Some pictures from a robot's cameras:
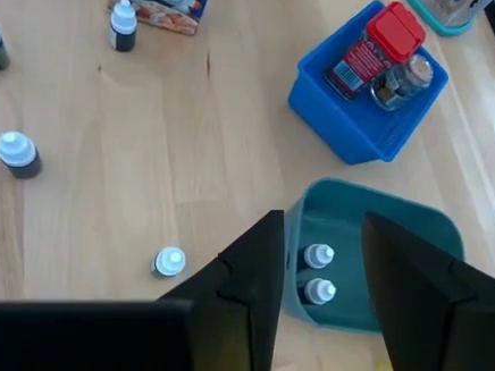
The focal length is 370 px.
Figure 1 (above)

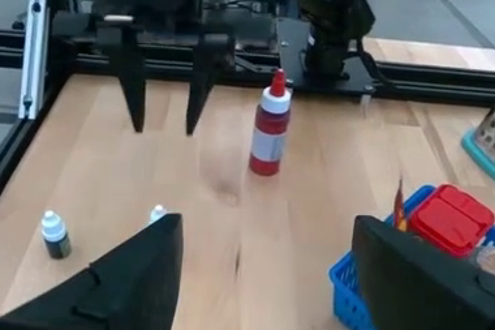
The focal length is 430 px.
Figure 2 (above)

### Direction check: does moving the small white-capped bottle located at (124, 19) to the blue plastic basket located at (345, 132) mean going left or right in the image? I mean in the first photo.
right

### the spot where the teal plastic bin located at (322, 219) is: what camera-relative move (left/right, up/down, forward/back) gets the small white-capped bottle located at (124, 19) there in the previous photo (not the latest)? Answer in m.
right 0.151, down 0.154 and forward 0.051

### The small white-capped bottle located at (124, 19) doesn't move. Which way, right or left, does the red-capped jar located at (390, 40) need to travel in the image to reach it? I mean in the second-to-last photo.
left

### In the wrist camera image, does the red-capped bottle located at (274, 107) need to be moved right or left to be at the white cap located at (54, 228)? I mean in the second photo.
left

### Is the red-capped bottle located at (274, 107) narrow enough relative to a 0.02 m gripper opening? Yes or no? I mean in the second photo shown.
No.

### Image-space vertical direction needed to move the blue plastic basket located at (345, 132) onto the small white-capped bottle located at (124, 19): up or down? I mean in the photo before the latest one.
up

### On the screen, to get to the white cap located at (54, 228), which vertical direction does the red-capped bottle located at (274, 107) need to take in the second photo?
down

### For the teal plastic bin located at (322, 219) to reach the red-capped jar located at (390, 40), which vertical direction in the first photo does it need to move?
up

